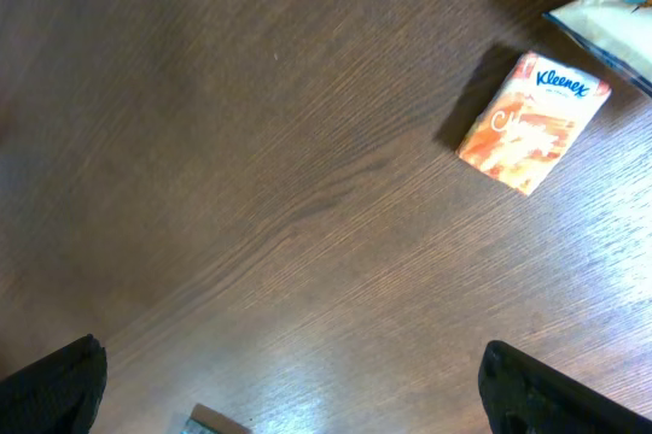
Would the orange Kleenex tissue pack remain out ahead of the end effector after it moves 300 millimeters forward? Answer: No.
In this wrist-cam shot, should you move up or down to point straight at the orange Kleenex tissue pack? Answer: Up.
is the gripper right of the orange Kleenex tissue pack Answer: No.
